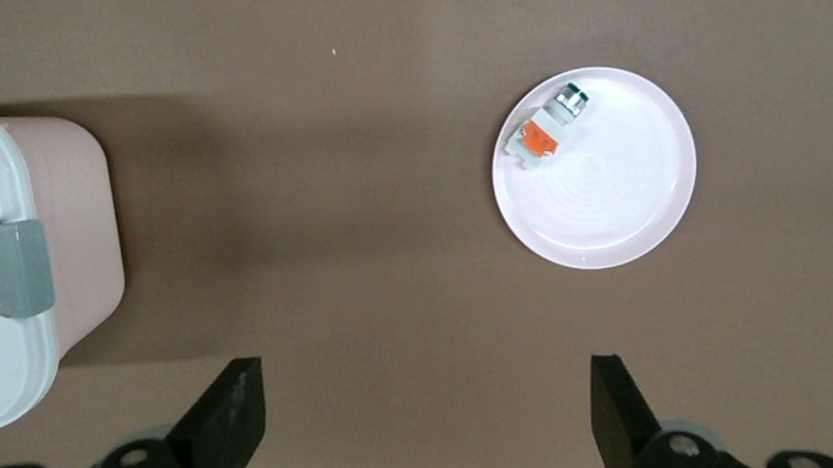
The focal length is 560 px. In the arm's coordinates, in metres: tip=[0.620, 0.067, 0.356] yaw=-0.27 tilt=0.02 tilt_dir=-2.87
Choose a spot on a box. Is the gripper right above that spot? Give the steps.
Box: pixel (45, 262)
Spot straight below the gripper: (454, 179)
Error right in the picture ~ -0.279 m
Error up in the picture ~ -0.031 m
Picture right, in the arm's axes = (cos(yaw), sin(yaw)) = (cos(-0.27), sin(-0.27)) = (0.964, -0.267)
Picture up, in the arm's axes = (-sin(yaw), cos(yaw)) = (0.267, 0.964)
Move = error right * picture right + error up * picture up = -0.279 * (0.964, -0.267) + (-0.031) * (0.267, 0.964) = (-0.277, 0.045) m
Goal = tip + move = (0.620, 0.067) + (-0.277, 0.045) = (0.343, 0.112) m
Distance to move = sqrt((-0.277)**2 + 0.045**2) = 0.281 m
Lined up (within 0.02 m)? 0.281 >= 0.02, so no
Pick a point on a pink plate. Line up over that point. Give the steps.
Pink plate: pixel (619, 190)
Spot straight below the gripper: (454, 179)
Error right in the picture ~ 0.154 m
Error up in the picture ~ -0.012 m
Picture right, in the arm's axes = (cos(yaw), sin(yaw)) = (cos(-0.27), sin(-0.27)) = (0.964, -0.267)
Picture up, in the arm's axes = (-sin(yaw), cos(yaw)) = (0.267, 0.964)
Move = error right * picture right + error up * picture up = 0.154 * (0.964, -0.267) + (-0.012) * (0.267, 0.964) = (0.145, -0.053) m
Goal = tip + move = (0.620, 0.067) + (0.145, -0.053) = (0.765, 0.014) m
Distance to move = sqrt(0.145**2 + (-0.053)**2) = 0.154 m
Lined up already (within 0.02 m)? 0.154 >= 0.02, so no
